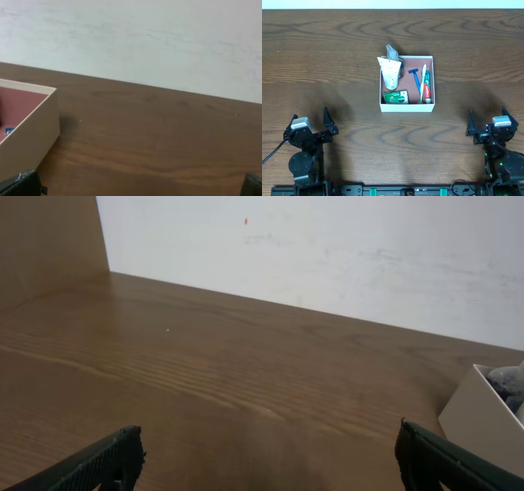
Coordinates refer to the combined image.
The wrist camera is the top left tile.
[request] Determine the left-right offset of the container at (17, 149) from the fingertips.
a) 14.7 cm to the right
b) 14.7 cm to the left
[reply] b
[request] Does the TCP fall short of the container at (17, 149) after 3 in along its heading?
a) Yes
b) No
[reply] a
